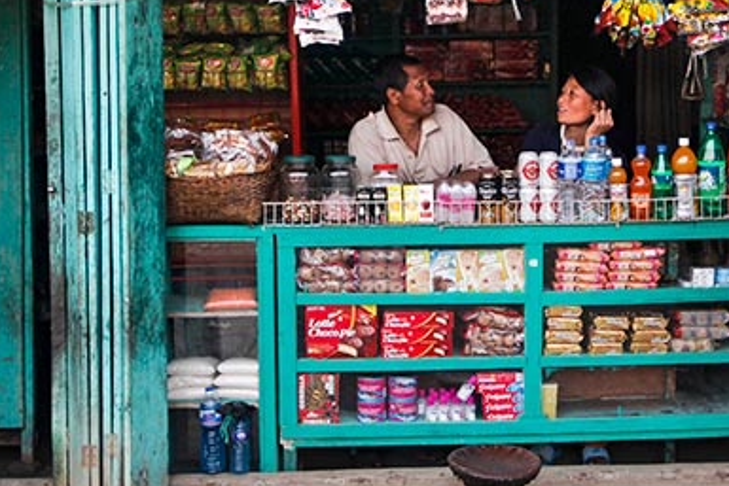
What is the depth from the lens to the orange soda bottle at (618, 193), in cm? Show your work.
Edges: (617, 156), (619, 222)
Physical size across the view ≈ 30.0 cm
Apparent size = √((619 - 617)² + (222 - 156)²) = 66 px
Focal length ≈ 1180 px
Depth = focal length × physical size / apparent size = 1180 × 30.0 / 66 = 536.4 cm
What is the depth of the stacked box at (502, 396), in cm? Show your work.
Edges: (474, 392), (524, 392)
Physical size across the view ≈ 22.9 cm
Apparent size = 524 - 474 = 50 px
Depth = focal length × physical size / apparent size = 1180 × 22.9 / 50 = 540.4 cm
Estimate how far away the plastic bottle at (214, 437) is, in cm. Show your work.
Edges: (210, 389), (214, 474)
Physical size across the view ≈ 38.8 cm
Apparent size = √((214 - 210)² + (474 - 389)²) = 85 px
Depth = focal length × physical size / apparent size = 1180 × 38.8 / 85 = 538.6 cm
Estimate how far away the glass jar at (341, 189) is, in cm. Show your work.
Edges: (340, 154), (338, 224)
Physical size across the view ≈ 32.9 cm
Apparent size = √((340 - 338)² + (224 - 154)²) = 70 px
Depth = focal length × physical size / apparent size = 1180 × 32.9 / 70 = 554.6 cm
